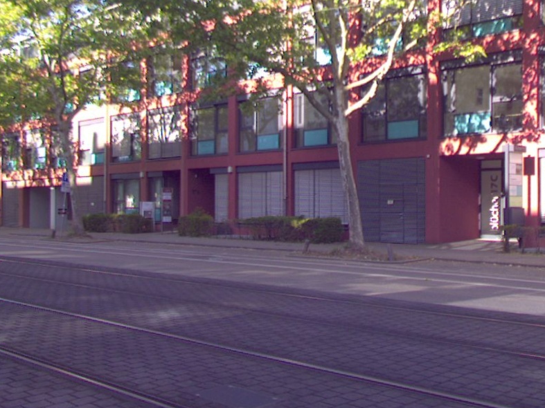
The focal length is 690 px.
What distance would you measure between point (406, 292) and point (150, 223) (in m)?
27.1

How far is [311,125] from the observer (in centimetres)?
3027

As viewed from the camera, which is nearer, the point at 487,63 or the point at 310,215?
the point at 487,63

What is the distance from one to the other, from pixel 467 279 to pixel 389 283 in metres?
2.22

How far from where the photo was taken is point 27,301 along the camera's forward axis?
1071 cm

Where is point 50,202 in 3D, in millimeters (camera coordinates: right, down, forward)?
(-14000, -73, 46466)

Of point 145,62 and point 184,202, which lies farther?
point 184,202

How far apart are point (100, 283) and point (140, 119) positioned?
25.7 meters

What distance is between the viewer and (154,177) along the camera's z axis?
3705 centimetres

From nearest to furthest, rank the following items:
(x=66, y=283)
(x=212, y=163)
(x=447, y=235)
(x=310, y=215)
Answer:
(x=66, y=283)
(x=447, y=235)
(x=310, y=215)
(x=212, y=163)

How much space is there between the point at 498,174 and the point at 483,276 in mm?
11739

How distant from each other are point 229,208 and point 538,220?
15.3 meters

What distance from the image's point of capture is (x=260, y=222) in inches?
1098

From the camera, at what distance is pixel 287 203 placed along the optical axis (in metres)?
29.2

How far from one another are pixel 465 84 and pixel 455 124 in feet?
7.52

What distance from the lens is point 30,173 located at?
48100mm

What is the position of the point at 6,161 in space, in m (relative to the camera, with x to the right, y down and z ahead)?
(-18.43, -2.94, 51.35)

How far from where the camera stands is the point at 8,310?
9863mm

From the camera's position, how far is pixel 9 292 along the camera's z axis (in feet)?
39.0

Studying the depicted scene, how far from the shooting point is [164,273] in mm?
16073

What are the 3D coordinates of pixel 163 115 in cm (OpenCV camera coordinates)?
(-550, -442, 3641)

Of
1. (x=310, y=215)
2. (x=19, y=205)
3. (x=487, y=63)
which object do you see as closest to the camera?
(x=487, y=63)

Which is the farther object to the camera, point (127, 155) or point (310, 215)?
point (127, 155)
